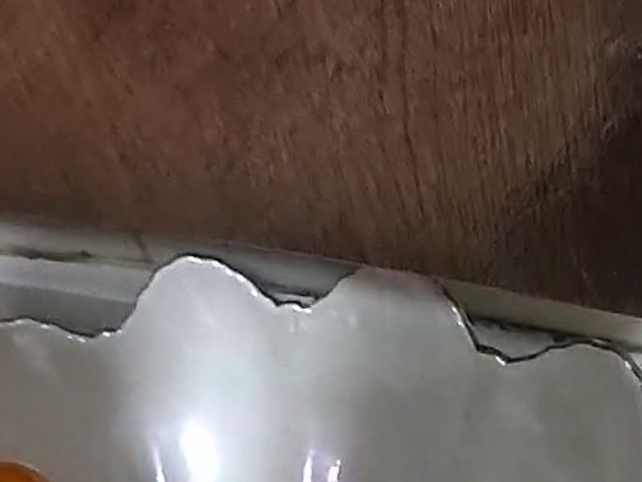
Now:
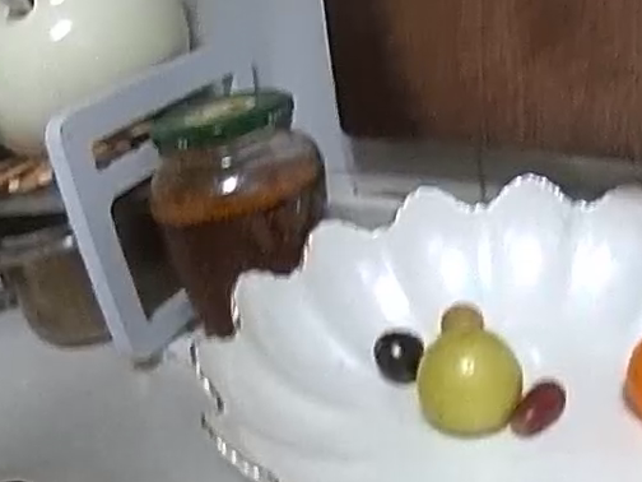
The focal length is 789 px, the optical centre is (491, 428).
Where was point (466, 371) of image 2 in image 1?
out of view
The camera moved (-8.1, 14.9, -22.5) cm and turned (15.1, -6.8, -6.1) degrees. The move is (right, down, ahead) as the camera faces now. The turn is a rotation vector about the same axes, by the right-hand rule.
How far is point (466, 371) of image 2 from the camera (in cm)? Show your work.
Same point in image 1: out of view, so can't triangulate
Estimated depth ≈ 34.5 cm
